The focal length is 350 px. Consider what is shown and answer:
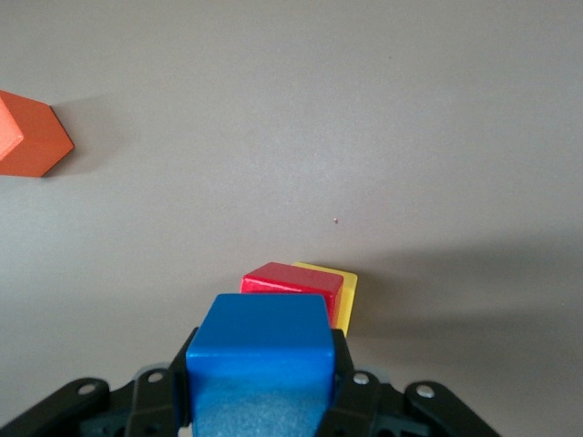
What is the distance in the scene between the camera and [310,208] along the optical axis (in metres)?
0.274

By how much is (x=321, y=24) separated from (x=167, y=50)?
0.131m

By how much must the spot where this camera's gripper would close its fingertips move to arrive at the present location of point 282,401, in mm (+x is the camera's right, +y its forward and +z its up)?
(7, -43, -3)

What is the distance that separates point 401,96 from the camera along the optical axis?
0.256 m

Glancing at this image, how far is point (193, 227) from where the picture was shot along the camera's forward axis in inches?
11.66

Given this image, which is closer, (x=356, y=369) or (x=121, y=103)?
(x=356, y=369)

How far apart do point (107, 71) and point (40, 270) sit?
198 millimetres

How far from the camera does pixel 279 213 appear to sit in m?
0.279

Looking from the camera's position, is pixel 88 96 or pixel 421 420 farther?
pixel 88 96

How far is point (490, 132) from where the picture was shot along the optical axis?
9.59 inches

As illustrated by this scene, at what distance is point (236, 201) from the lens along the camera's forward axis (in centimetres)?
28.7

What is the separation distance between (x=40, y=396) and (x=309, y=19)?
42.1 centimetres

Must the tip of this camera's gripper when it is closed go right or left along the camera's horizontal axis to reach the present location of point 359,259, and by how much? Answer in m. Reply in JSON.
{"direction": "right", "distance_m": 0.060}

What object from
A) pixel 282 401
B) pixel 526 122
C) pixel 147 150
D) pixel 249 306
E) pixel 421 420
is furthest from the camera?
pixel 147 150

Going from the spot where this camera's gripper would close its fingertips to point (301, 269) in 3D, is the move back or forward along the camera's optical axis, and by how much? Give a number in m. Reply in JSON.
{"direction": "forward", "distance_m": 0.050}

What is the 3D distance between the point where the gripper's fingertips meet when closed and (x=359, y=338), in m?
0.126

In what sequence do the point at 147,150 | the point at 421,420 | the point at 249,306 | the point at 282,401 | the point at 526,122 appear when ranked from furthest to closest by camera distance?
the point at 147,150, the point at 526,122, the point at 249,306, the point at 282,401, the point at 421,420

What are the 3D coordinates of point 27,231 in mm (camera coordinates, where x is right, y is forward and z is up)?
(-255, 335, -11)

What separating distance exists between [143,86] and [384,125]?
206mm

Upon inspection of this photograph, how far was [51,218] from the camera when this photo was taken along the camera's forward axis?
32.8cm

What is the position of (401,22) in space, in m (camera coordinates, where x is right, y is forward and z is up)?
(0.078, 0.254, 0.144)

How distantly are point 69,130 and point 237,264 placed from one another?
200 mm

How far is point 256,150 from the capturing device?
11.08 inches

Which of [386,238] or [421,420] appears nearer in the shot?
[421,420]

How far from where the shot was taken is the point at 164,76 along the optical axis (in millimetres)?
297

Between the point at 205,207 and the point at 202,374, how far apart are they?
19.0cm

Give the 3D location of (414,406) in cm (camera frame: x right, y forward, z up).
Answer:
(3.5, 10.1, -5.4)
